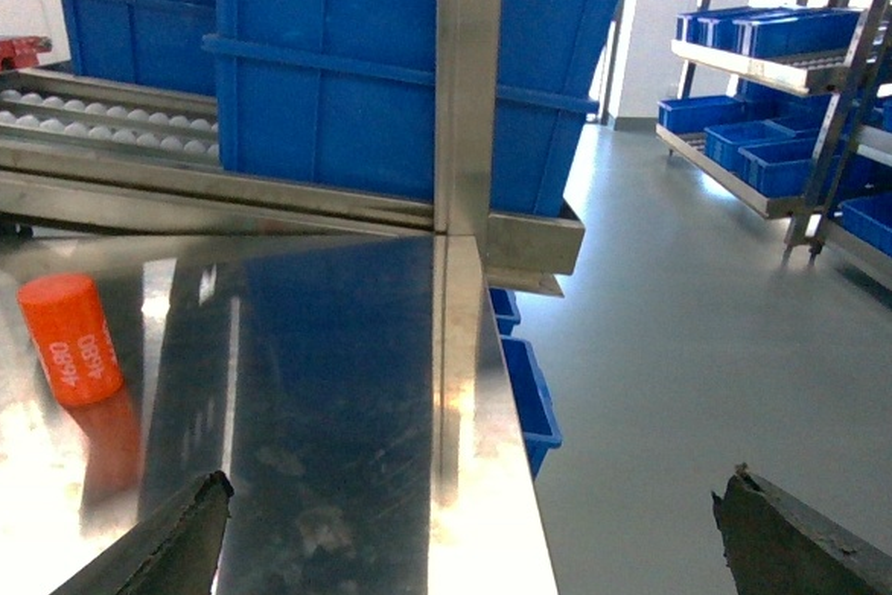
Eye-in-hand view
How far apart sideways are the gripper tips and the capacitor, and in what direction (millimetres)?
left: 245
